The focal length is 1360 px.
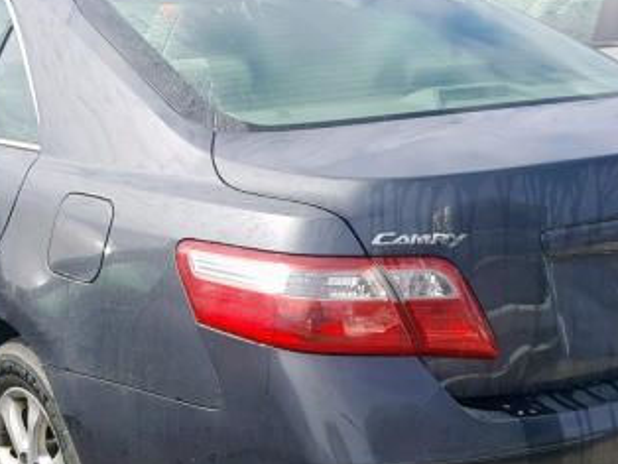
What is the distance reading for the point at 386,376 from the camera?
97.3 inches

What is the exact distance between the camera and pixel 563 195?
8.69 ft

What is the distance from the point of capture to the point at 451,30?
144 inches

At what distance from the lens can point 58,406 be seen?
296cm

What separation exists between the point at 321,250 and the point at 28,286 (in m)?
0.87

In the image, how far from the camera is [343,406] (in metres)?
2.45

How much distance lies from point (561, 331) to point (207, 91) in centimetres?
96

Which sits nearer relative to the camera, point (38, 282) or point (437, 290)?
point (437, 290)

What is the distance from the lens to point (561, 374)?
2.65 metres

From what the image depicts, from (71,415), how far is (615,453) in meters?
1.14

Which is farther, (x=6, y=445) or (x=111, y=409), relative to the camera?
(x=6, y=445)

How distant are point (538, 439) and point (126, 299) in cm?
87

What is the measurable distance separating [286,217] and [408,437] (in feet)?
1.53

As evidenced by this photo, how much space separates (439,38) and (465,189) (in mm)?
1080

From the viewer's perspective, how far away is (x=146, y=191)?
9.27 feet

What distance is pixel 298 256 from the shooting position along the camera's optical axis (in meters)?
2.51

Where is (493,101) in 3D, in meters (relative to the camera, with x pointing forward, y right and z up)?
(3.24, 0.44, 0.31)

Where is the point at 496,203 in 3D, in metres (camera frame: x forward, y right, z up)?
(2.59, 0.36, 0.05)

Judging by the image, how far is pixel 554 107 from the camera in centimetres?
319

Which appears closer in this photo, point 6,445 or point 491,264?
point 491,264

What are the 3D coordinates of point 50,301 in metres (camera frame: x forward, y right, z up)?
(2.99, -0.57, -0.15)
